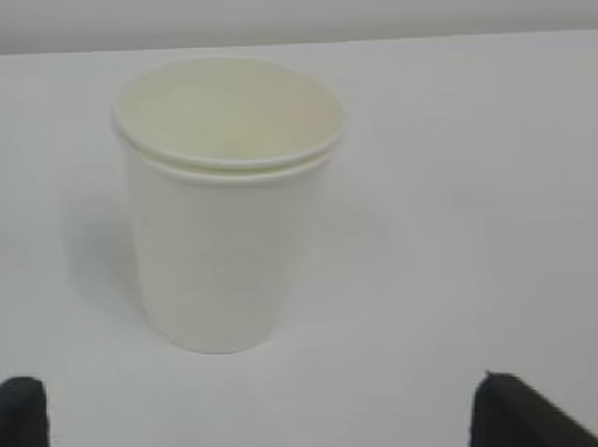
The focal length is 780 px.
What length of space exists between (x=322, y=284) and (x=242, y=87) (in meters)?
0.09

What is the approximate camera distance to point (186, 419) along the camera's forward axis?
257 millimetres

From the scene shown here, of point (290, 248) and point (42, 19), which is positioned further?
point (42, 19)

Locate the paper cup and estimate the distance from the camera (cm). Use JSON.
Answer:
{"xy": [227, 206], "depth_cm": 23.4}

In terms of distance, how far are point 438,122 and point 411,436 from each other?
0.23 metres

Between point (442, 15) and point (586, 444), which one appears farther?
point (442, 15)

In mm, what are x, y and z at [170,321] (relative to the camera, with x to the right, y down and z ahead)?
(-46, 35, 276)

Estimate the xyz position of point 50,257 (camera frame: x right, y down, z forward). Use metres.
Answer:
(-0.100, 0.014, 0.312)

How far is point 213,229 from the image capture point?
0.24 metres

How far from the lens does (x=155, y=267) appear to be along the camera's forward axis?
0.26 m

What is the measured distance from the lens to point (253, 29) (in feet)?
1.71

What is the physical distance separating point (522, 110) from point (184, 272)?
0.28 meters

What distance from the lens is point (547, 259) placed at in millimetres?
354

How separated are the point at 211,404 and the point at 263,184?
0.08 m

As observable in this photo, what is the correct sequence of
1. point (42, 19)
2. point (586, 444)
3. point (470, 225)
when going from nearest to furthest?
point (586, 444)
point (470, 225)
point (42, 19)

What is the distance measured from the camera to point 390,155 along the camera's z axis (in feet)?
1.35

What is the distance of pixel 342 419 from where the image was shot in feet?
0.87

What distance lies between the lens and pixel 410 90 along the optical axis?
476 mm
